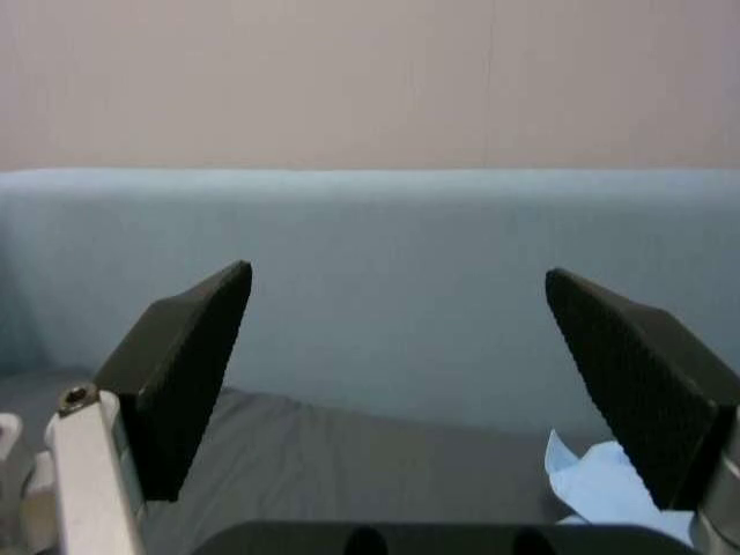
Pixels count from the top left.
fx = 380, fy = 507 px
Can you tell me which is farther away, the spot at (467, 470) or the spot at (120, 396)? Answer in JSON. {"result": "spot at (467, 470)"}
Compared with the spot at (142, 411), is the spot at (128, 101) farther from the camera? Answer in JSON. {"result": true}
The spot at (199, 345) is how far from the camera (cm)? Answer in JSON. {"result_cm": 9.4}
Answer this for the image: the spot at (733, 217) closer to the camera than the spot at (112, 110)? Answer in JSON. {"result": true}
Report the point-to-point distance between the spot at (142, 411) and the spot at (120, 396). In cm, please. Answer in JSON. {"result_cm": 0.5}
